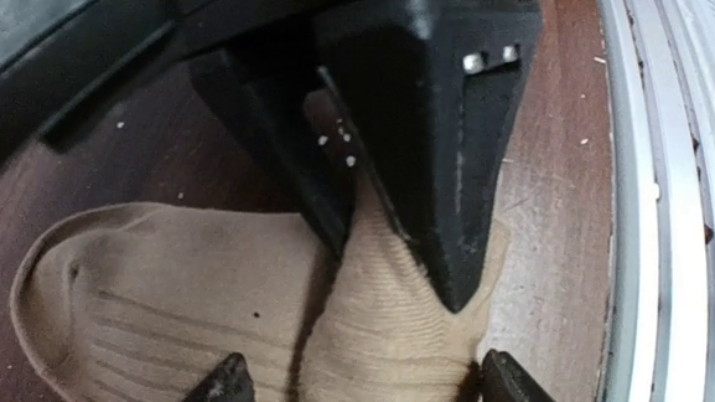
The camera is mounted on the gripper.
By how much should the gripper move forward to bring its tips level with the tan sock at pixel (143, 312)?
0.5 inches
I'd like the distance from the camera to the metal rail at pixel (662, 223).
5.5 inches
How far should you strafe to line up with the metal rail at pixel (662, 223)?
4.8 inches right
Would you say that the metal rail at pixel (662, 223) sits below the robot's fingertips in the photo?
no
